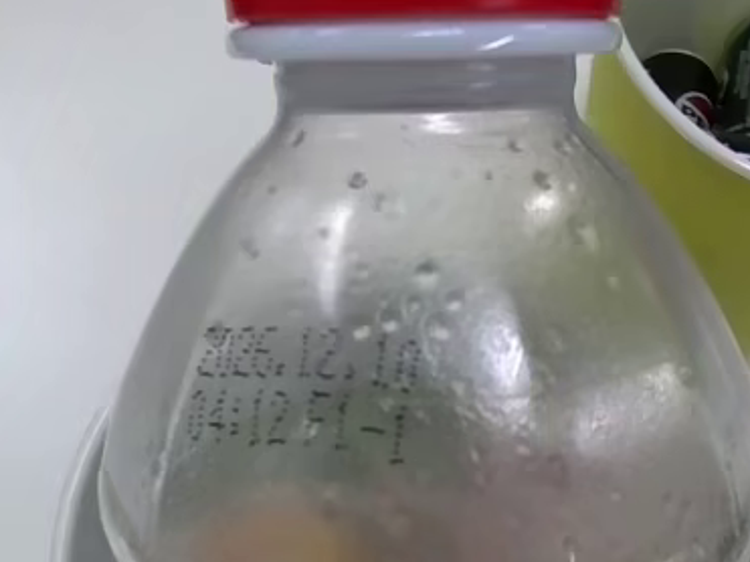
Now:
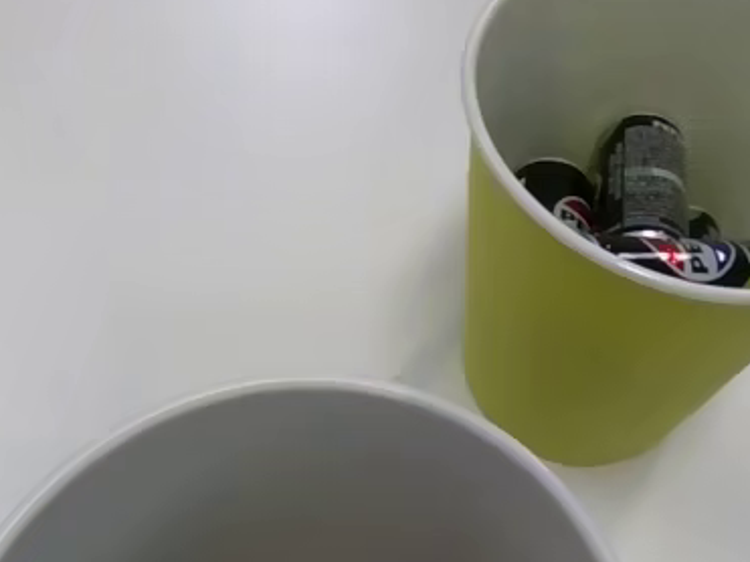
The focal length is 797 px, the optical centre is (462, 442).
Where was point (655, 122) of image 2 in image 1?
out of view
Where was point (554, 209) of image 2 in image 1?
[677, 103]
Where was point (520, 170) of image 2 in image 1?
[647, 63]
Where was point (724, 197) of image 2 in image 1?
out of view
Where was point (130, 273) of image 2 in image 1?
[249, 145]
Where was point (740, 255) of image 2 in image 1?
out of view
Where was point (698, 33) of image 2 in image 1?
out of view
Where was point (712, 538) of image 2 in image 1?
out of view
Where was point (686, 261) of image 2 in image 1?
out of view
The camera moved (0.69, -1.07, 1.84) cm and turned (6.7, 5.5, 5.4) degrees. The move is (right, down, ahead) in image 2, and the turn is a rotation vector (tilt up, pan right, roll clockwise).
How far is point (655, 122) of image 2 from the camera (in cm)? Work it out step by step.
Match in image 1: out of view, so can't triangulate
Depth by eye ≈ 44.7 cm
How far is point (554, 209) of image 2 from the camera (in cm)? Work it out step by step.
Match in image 1: (677, 103)
Lens distortion: small
With the camera's turn undone = (677, 103) rotated by (-6.7, -5.5, -5.4) degrees = (563, 200)
Disparity in x = 563 - 554 = 9 px, too small to triangulate
Depth by eye ≈ 42.7 cm
